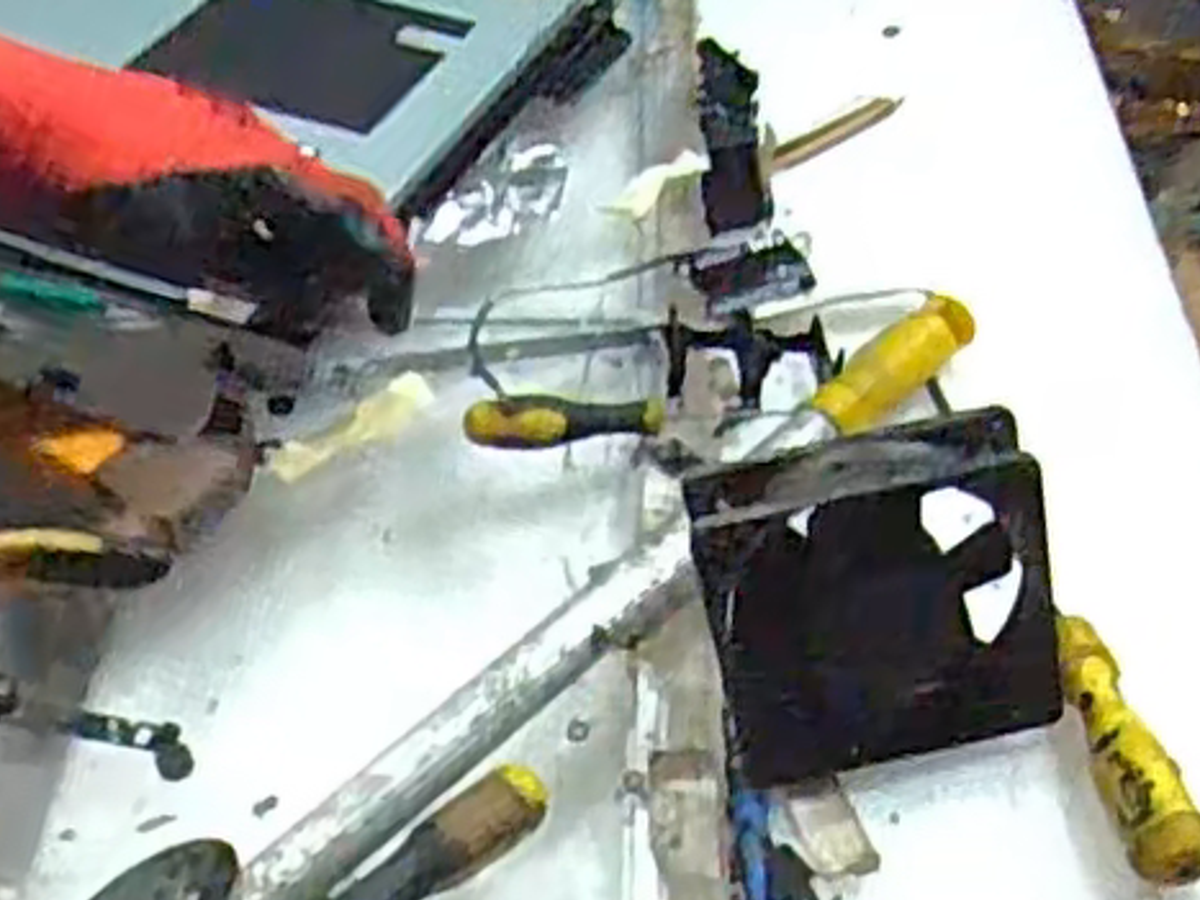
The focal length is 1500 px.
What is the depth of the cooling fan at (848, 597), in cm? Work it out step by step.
Edge pixels: (711, 626), (1050, 559)
Physical size across the view ≈ 12.4 cm
Size in pixels = √((1050 - 711)² + (626 - 559)²) = 346 px
Depth = focal length · physical size / size in pixels = 1500 · 12.4 / 346 = 53.8 cm
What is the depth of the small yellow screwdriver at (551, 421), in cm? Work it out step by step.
Edge pixels: (461, 421), (664, 421)
Physical size across the view ≈ 8.7 cm
Size in pixels = 664 - 461 = 203 px
Depth = focal length · physical size / size in pixels = 1500 · 8.7 / 203 = 64.3 cm
